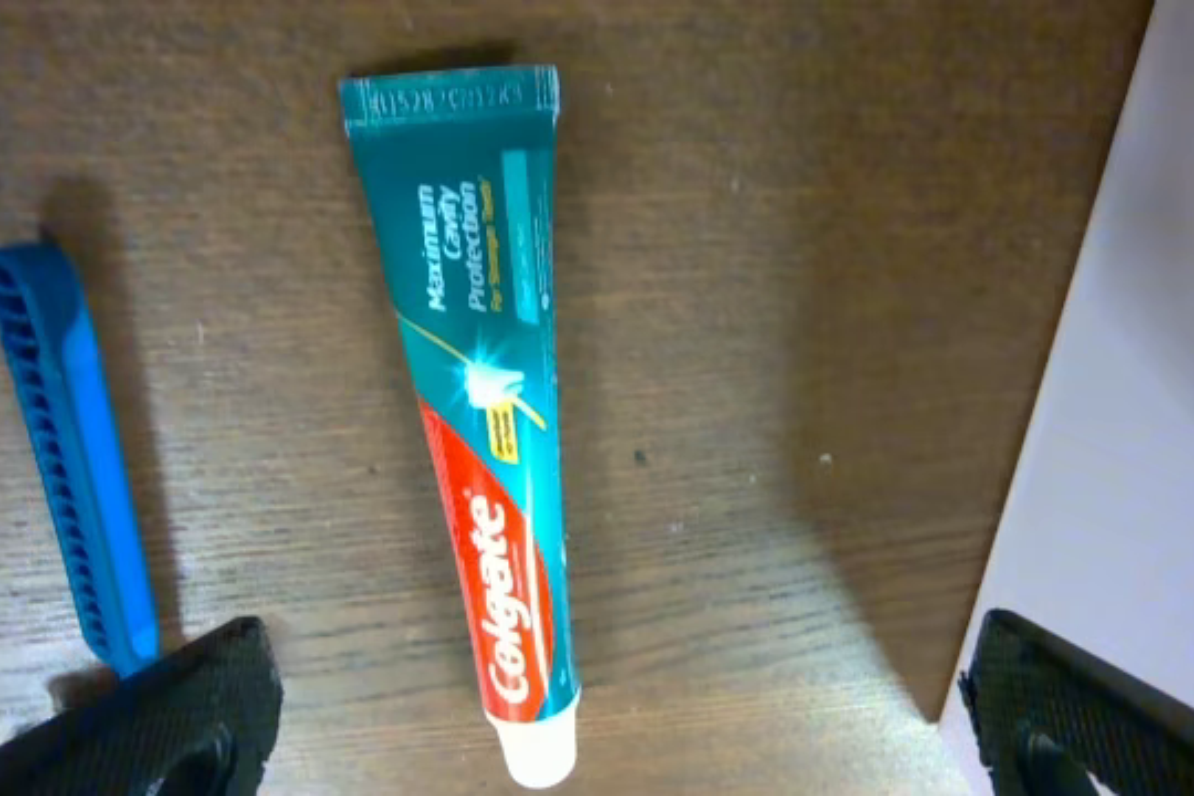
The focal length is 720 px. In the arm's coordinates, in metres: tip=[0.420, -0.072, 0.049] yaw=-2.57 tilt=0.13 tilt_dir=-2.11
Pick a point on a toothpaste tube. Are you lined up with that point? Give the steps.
Toothpaste tube: at (447, 129)
Where the gripper would land: (592, 454)
Gap right in the image ≈ -0.022 m
Gap up in the image ≈ 0.063 m
Image right, in the arm's axes = (cos(yaw), sin(yaw)) = (cos(-2.57), sin(-2.57)) = (-0.841, -0.541)
Image up, in the arm's axes = (-sin(yaw), cos(yaw)) = (0.541, -0.841)
Move = gap right · image right + gap up · image up = -0.022 · (-0.841, -0.541) + 0.063 · (0.541, -0.841) = (0.053, -0.041) m
Goal = tip + move = (0.420, -0.072) + (0.053, -0.041) = (0.473, -0.113) m
Length of the move = √(0.053² + (-0.041)²) = 0.067 m
Lined up (within 0.02 m)? 0.067 ≥ 0.02, so no
